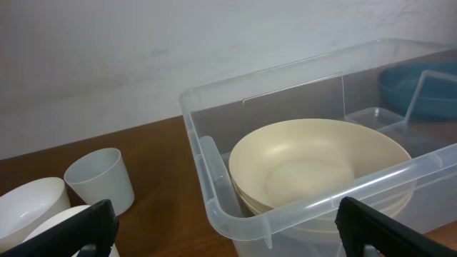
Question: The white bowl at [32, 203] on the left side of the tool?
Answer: Yes.

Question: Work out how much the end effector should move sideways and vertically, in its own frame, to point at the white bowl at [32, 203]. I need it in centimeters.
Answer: 31.7cm to the left / 19.7cm down.

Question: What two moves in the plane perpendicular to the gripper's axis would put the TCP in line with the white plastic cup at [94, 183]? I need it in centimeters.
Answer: 17.2cm to the left / 11.9cm down.

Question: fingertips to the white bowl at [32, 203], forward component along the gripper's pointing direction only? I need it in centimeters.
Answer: 20.7cm.

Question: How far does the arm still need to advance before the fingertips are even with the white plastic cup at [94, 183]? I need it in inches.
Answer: 6.4in.

